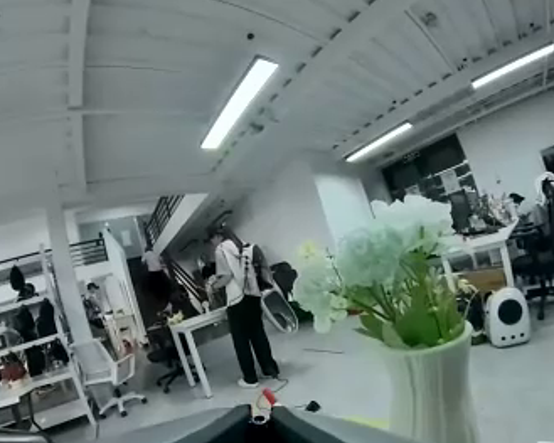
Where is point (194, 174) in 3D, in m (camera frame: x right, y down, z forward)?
(-1.262, -0.761, 3.921)

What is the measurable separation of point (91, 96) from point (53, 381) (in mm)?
2591

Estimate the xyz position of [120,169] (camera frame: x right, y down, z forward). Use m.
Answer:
(-1.989, -0.754, 3.035)

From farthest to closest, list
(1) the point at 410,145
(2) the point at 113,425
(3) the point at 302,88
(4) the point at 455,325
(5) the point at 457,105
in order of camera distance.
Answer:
(1) the point at 410,145 → (5) the point at 457,105 → (3) the point at 302,88 → (2) the point at 113,425 → (4) the point at 455,325

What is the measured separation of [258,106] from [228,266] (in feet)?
6.210

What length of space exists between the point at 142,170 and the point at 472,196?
424.0 cm

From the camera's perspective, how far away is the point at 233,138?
11.273 ft

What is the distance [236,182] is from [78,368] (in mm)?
3635

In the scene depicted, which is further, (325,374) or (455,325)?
(325,374)

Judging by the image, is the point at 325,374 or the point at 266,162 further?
the point at 266,162

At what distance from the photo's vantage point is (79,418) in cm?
176.1

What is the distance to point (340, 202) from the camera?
14.444ft

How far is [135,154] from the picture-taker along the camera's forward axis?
9.493ft

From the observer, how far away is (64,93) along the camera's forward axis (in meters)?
1.683

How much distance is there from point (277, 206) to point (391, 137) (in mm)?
2220

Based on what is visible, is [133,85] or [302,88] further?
[302,88]

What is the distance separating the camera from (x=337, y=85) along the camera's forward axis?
116.22 inches

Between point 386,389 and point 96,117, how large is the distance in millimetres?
3311

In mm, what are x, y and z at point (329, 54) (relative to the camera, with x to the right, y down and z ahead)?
(491, -1589, 2315)

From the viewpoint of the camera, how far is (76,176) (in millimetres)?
2723

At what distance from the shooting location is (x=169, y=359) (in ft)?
8.271

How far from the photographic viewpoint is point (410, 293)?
0.155 metres

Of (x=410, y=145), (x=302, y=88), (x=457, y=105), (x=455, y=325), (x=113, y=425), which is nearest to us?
(x=455, y=325)
